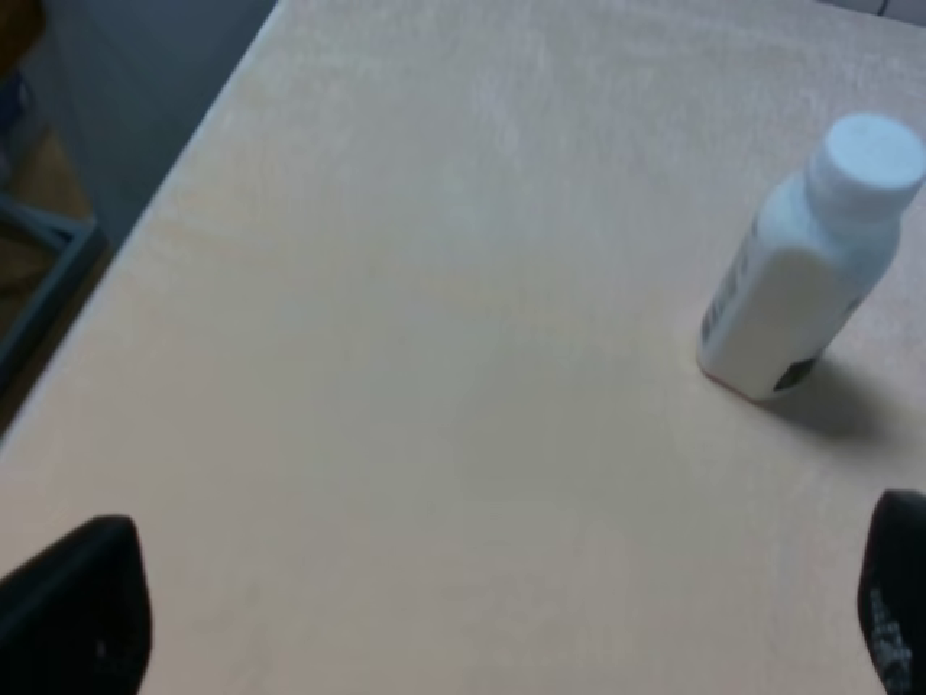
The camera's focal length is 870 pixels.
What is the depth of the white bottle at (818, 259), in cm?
34.9
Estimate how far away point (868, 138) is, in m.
0.331
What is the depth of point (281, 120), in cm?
53.7
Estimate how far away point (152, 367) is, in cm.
42.3
